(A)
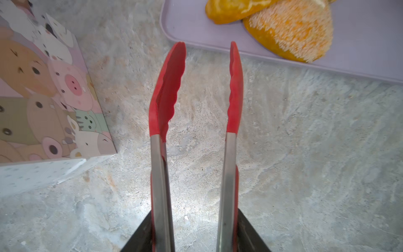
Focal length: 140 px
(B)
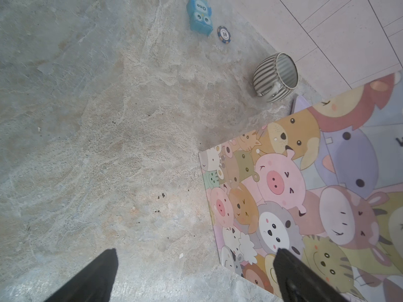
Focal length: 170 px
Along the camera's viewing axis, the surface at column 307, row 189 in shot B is 17.0 centimetres out.
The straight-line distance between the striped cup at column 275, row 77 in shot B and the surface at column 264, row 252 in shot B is 34.2 centimetres.
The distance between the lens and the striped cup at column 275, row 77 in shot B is 39.6 centimetres.
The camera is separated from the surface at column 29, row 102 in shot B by 21.0 centimetres.
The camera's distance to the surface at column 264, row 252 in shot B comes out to 22.4 centimetres.
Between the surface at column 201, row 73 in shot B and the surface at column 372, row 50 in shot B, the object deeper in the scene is the surface at column 372, row 50 in shot B.
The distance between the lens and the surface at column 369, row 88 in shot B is 12.5 centimetres.
